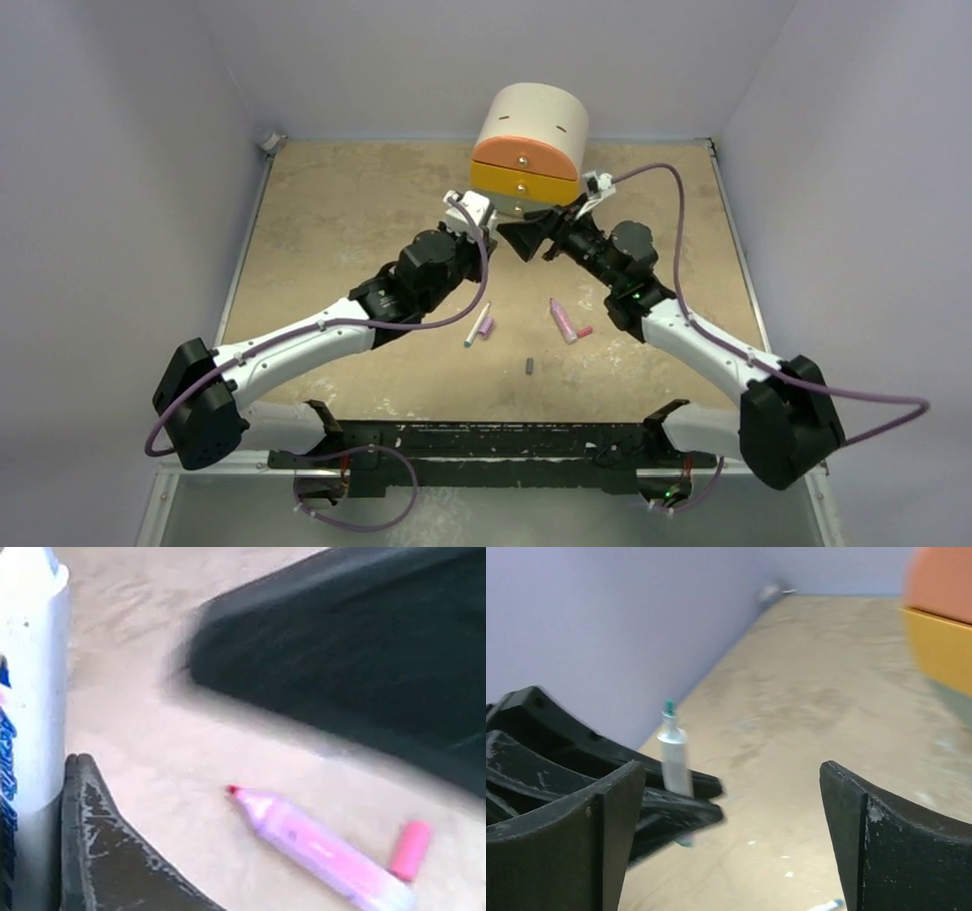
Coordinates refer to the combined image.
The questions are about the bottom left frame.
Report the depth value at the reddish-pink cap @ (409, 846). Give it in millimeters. About 416 millimeters
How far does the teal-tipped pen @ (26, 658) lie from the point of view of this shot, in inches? About 3.9 inches
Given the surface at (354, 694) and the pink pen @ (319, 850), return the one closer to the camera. The surface at (354, 694)
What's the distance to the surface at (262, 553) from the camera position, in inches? About 18.5 inches
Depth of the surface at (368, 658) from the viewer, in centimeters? About 9.0 centimeters
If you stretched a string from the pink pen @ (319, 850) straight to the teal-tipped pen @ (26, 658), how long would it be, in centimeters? About 31.1 centimeters
